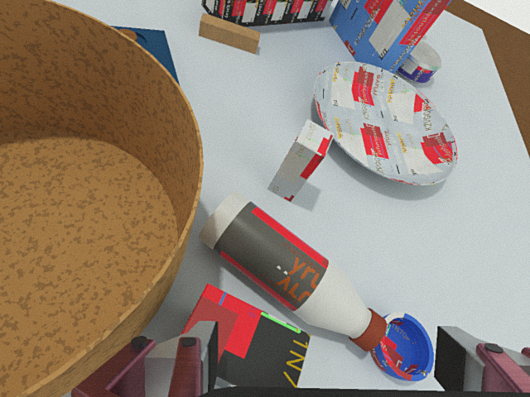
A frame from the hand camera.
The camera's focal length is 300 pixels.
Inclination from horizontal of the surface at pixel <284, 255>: 14°
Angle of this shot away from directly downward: 35°
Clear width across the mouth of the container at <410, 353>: 0.043 metres
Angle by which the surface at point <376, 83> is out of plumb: 52°
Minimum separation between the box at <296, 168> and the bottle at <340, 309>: 0.044 metres
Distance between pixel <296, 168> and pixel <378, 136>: 0.192 metres
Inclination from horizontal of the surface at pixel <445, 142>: 43°
